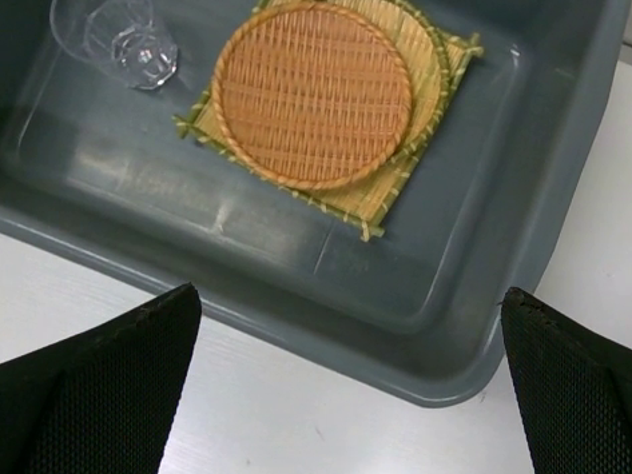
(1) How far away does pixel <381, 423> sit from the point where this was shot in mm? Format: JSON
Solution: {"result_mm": 500}
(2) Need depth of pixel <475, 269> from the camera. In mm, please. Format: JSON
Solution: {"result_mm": 438}
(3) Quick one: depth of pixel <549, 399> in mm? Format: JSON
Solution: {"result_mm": 103}
